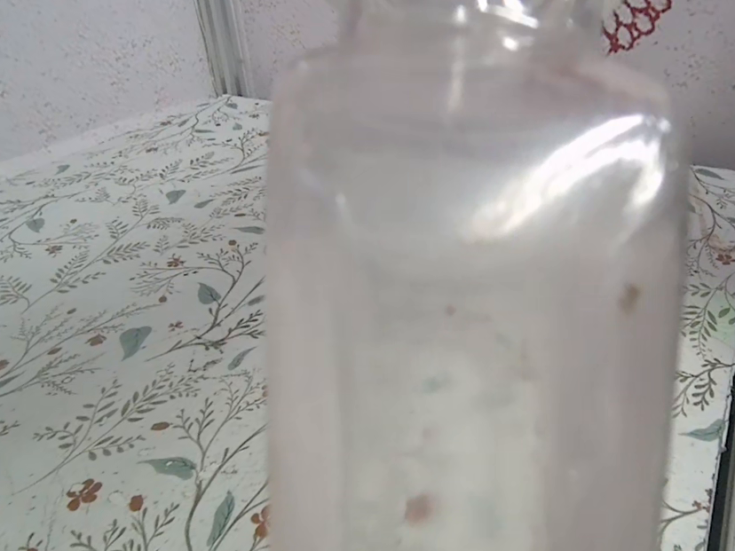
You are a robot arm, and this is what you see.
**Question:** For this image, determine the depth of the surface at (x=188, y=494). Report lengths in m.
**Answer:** 0.303 meters

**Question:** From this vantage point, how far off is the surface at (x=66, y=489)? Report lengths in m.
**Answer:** 0.316 meters

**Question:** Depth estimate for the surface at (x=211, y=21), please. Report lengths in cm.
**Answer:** 87.4 centimeters

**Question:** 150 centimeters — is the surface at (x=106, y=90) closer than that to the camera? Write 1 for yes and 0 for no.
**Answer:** 1

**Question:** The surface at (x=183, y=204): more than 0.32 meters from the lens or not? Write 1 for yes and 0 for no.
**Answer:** 1

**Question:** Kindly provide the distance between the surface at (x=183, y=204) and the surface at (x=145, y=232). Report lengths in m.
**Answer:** 0.051 meters

